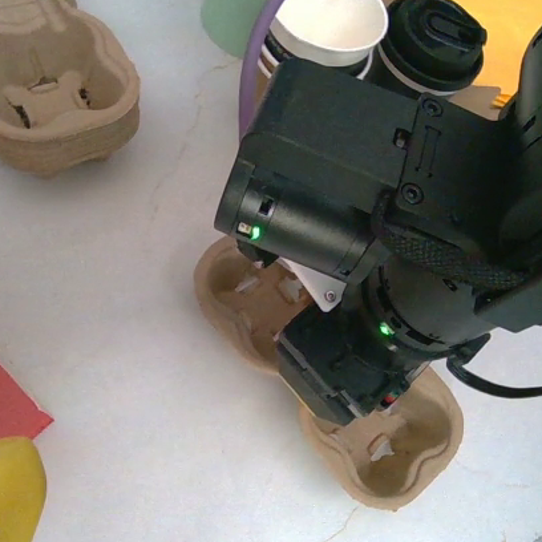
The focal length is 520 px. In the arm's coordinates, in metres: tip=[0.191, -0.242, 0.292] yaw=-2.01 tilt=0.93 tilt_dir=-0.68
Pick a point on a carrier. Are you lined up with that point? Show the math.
Carrier: pixel (393, 443)
Spot straight below the gripper: (174, 503)
Error right in the picture ≈ 0.154 m
Error up in the picture ≈ 0.040 m
Picture right, in the arm's axes = (cos(yaw), sin(yaw)) = (cos(-2.01), sin(-2.01)) = (-0.425, -0.905)
Picture up, in the arm's axes = (-sin(yaw), cos(yaw)) = (0.905, -0.425)
Move = error right × picture right + error up × picture up = 0.154 × (-0.425, -0.905) + 0.040 × (0.905, -0.425) = (-0.029, -0.156) m
Target = tip + move = (0.191, -0.242) + (-0.029, -0.156) = (0.162, -0.398) m
Distance to move = √((-0.029)² + (-0.156)²) = 0.159 m
Lined up (within 0.02 m)? 0.159 ≥ 0.02, so no
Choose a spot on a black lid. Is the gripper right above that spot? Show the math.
Black lid: pixel (436, 37)
Spot straight below the gripper: (174, 503)
Error right in the picture ≈ 0.155 m
Error up in the picture ≈ 0.318 m
Picture right, in the arm's axes = (cos(yaw), sin(yaw)) = (cos(-2.01), sin(-2.01)) = (-0.425, -0.905)
Picture up, in the arm's axes = (-sin(yaw), cos(yaw)) = (0.905, -0.425)
Move = error right × picture right + error up × picture up = 0.155 × (-0.425, -0.905) + 0.318 × (0.905, -0.425) = (0.222, -0.275) m
Target = tip + move = (0.191, -0.242) + (0.222, -0.275) = (0.413, -0.517) m
Distance to move = √(0.222² + (-0.275)²) = 0.353 m
Lined up (within 0.02 m)? 0.353 ≥ 0.02, so no
